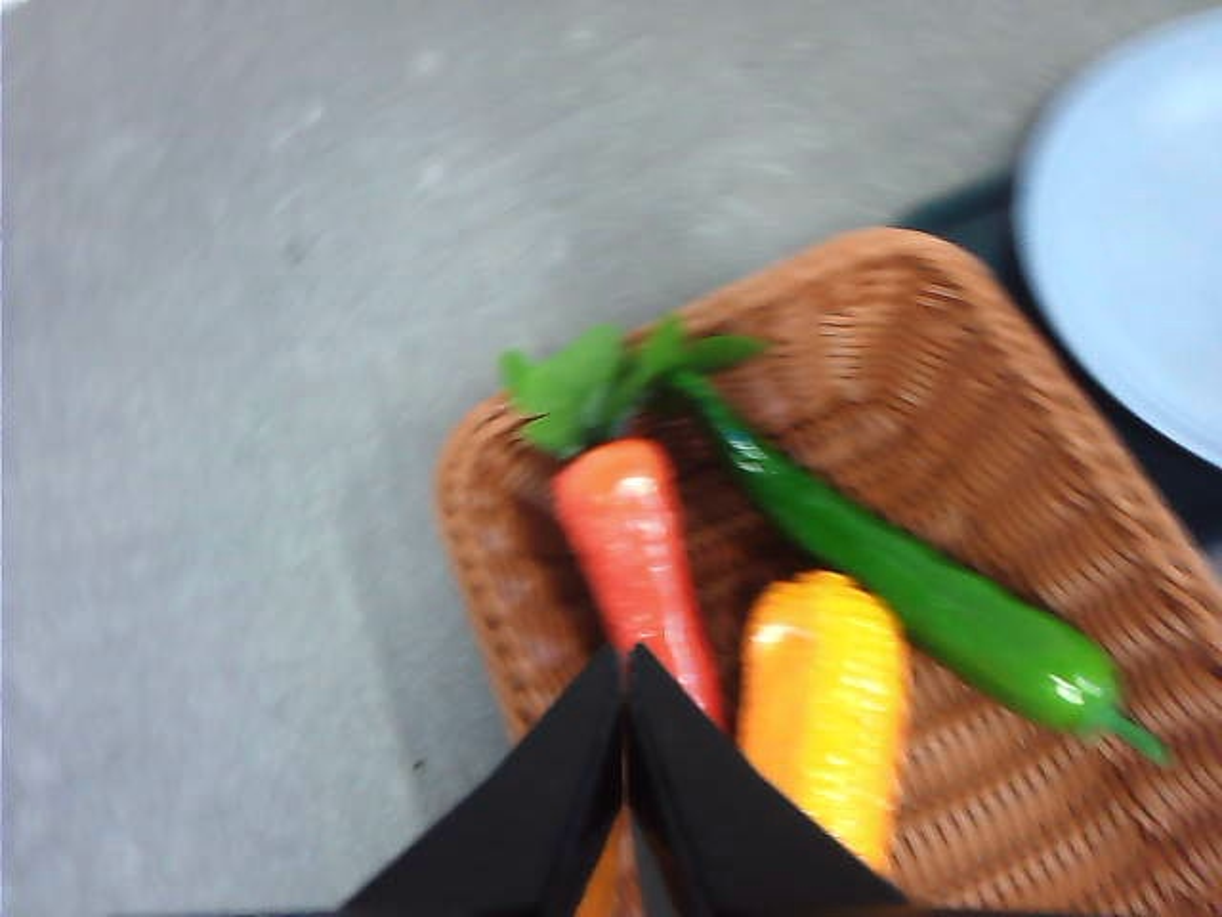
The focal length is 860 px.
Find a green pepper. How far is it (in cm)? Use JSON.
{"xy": [917, 593], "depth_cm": 27.6}
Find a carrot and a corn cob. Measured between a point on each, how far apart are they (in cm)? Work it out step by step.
Carrot: at (631, 545), depth ~ 27.1 cm
Corn cob: at (827, 705), depth ~ 25.0 cm
Difference in the image plane ~ 7.2 cm
Depth difference = 27.1 - 25.0 = 2.1 cm
Total distance = sqrt(difference in the image plane**2 + depth difference**2) = sqrt(7.2**2 + 2.1**2) = 7.5 cm
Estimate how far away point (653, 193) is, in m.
0.404
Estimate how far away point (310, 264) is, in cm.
42.6
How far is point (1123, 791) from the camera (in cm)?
27.1
